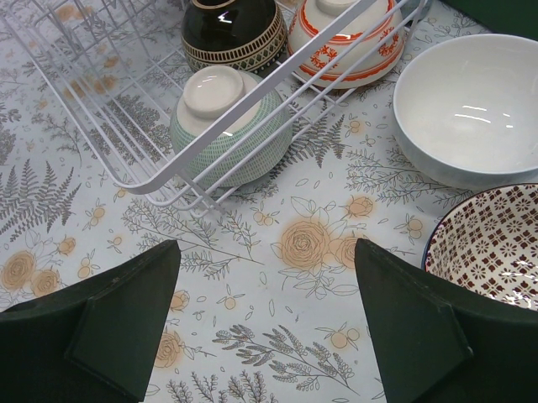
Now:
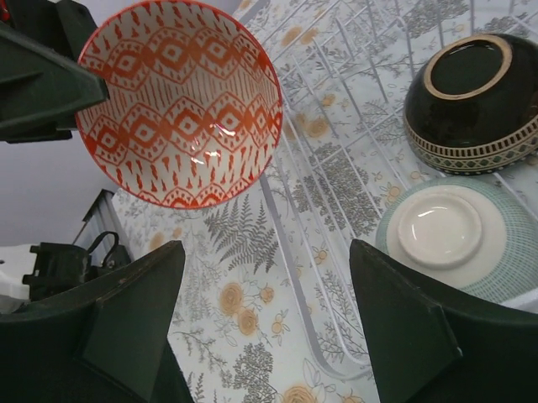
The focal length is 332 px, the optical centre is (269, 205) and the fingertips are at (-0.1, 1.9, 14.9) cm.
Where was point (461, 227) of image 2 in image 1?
[230, 84]
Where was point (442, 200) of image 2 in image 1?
[215, 70]
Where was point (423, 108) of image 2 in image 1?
[197, 22]
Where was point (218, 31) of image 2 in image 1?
out of view
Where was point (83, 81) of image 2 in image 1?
out of view
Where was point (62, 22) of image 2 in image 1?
out of view
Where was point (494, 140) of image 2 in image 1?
[246, 42]
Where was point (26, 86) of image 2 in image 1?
out of view
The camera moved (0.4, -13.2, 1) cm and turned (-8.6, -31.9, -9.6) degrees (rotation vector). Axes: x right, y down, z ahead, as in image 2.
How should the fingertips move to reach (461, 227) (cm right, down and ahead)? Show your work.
Same point in image 1: (230, 84)
Lens distortion: small
Corrected for the turn = (230, 84) rotated by (8.6, 31.9, 9.6) degrees = (461, 15)
Shift in y = 15 − 227 = -212 px
Pixels from centre = 15 − 205 = -190 px
Depth = (focal length × move down − pixels from centre × move ahead) / shift = (332 × (-13.2) − (-190) × 1) / (-212) = (-4382.4 − (-190)) / (-212) = -4192.4 / (-212) = 19.8 cm
Right of the camera = (x − centre x) × depth / focal length = (461 − 269) × 19.8 / 332 = 11.5 cm
Down from the camera = (y − centre y) × depth / focal length = (227 − 205) × 19.8 / 332 = 1.3 cm
From the fingertips = (right, down, depth) − fingertips = (11.5, 1.3, 19.8) − (-0.1, 1.9, 14.9) = (11.6, -0.6, 4.9) cm
Between the fingers? no
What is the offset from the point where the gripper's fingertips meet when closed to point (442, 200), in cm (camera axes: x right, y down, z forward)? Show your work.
Same point in image 1: (215, 70)
Lens distortion: small
Corrected for the turn = (215, 70) rotated by (8.6, 31.9, 9.6) degrees = (445, -1)
Shift in y = -1 − 200 = -201 px
Pixels from centre = -1 − 205 = -206 px
Depth = (focal length × move down − pixels from centre × move ahead) / shift = (332 × (-13.2) − (-206) × 1) / (-201) = (-4382.4 − (-206)) / (-201) = -4176.4 / (-201) = 20.8 cm
Right of the camera = (x − centre x) × depth / focal length = (442 − 269) × 20.8 / 332 = 10.8 cm
Down from the camera = (y − centre y) × depth / focal length = (200 − 205) × 20.8 / 332 = -0.3 cm
From the fingertips = (right, down, depth) − fingertips = (10.8, -0.3, 20.8) − (-0.1, 1.9, 14.9) = (10.9, -2.2, 5.9) cm
Between the fingers? no
